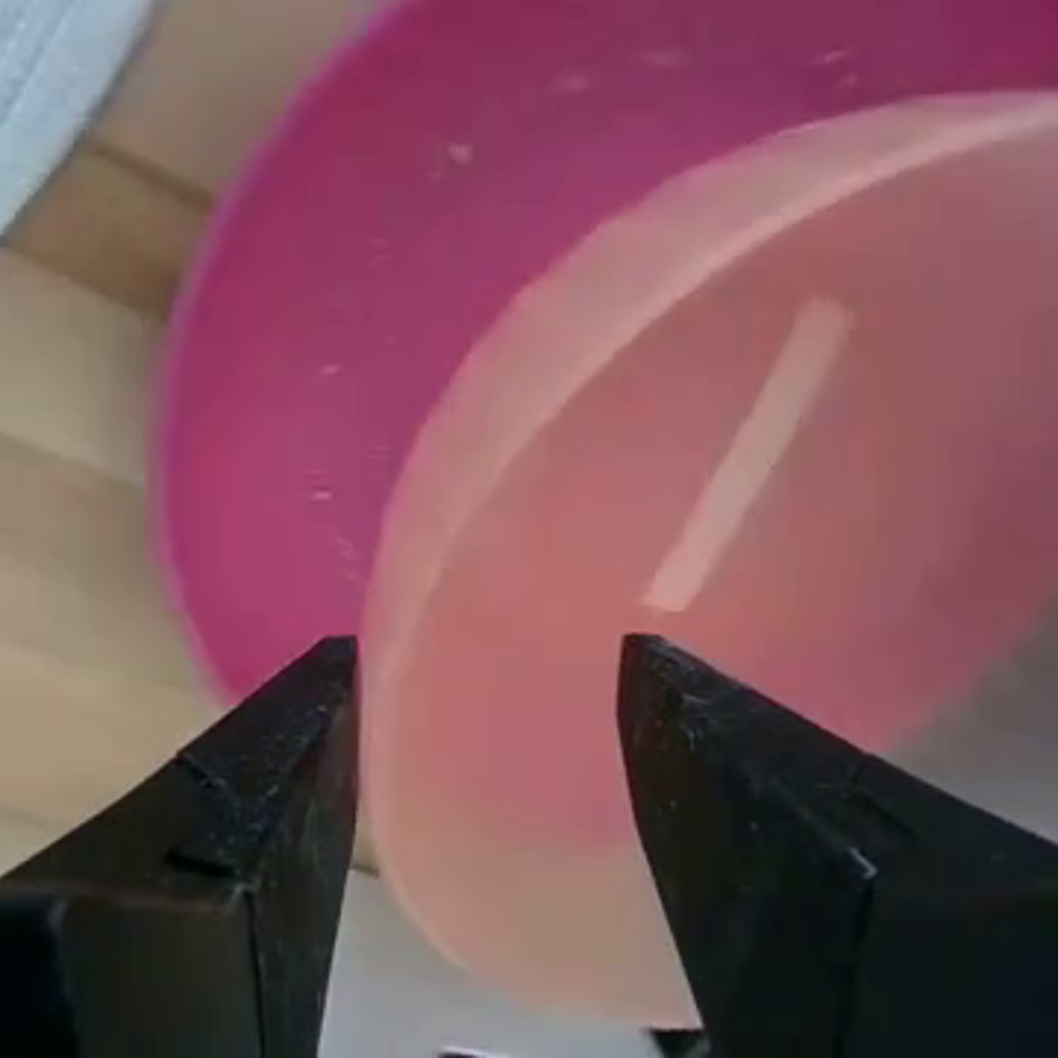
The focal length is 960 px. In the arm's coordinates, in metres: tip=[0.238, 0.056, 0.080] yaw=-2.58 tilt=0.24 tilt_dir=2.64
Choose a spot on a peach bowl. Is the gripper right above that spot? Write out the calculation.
Peach bowl: pixel (868, 530)
Going straight down, the gripper lands at: (431, 381)
Gap right in the picture ≈ 0.089 m
Gap up in the picture ≈ -0.031 m
Picture right, in the arm's axes = (cos(yaw), sin(yaw)) = (cos(-2.58), sin(-2.58)) = (-0.846, -0.533)
Picture up, in the arm's axes = (-sin(yaw), cos(yaw)) = (0.533, -0.846)
Move = gap right · picture right + gap up · picture up = 0.089 · (-0.846, -0.533) + (-0.031) · (0.533, -0.846) = (-0.092, -0.021) m
Goal = tip + move = (0.238, 0.056) + (-0.092, -0.021) = (0.146, 0.035) m
Length of the move = √((-0.092)² + (-0.021)²) = 0.094 m
Lined up (within 0.02 m)? 0.094 ≥ 0.02, so no
